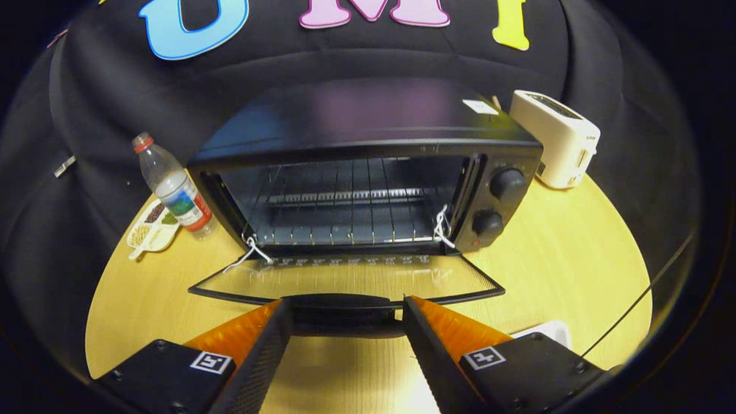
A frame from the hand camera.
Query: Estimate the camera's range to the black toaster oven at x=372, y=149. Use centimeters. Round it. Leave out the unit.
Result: 17
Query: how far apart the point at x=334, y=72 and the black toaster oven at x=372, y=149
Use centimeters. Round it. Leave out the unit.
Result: 48
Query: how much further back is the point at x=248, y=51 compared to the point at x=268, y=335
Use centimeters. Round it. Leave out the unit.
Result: 31
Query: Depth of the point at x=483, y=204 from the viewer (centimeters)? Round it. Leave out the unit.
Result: 23
